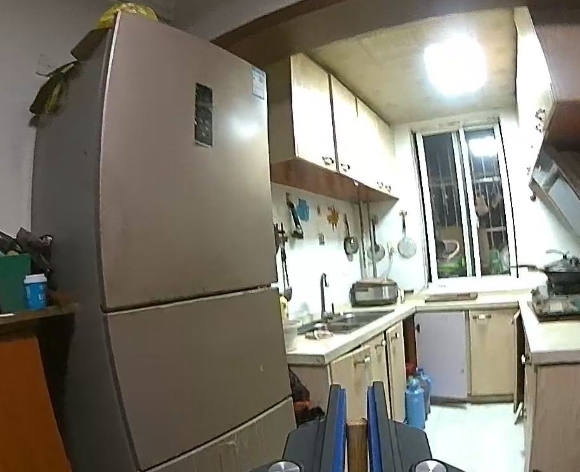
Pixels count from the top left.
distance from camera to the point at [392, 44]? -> approx. 76.8 inches
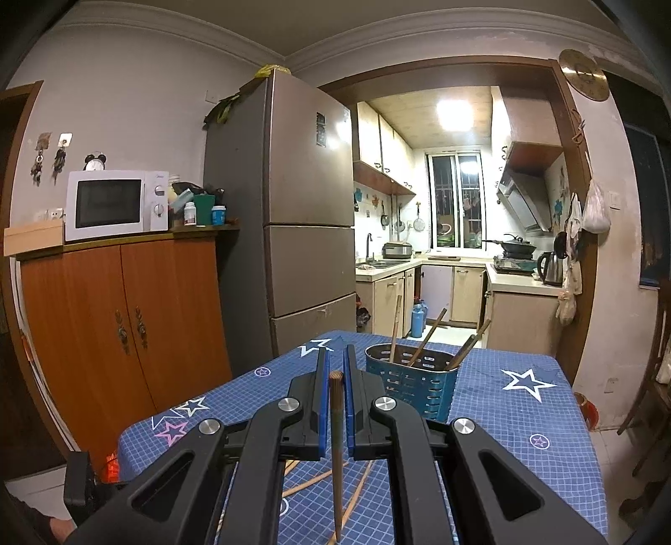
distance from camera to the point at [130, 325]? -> approx. 26.7 inches
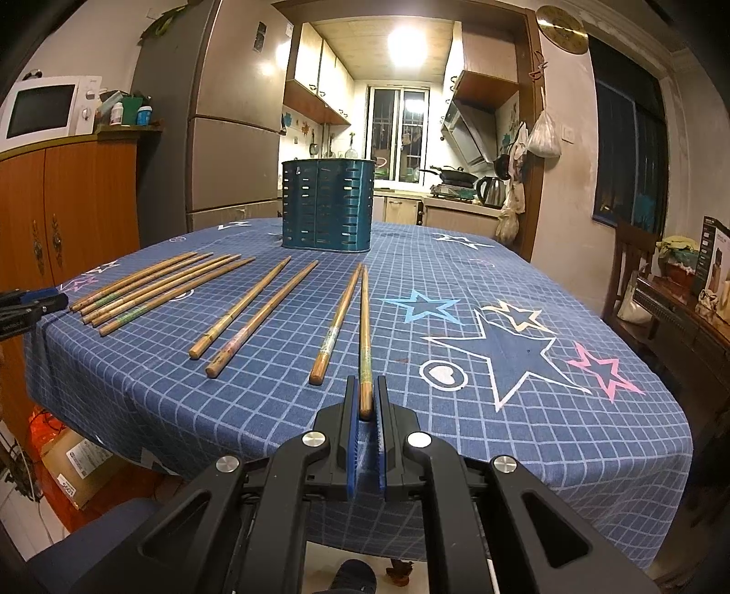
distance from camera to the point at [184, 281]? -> approx. 10.6 inches
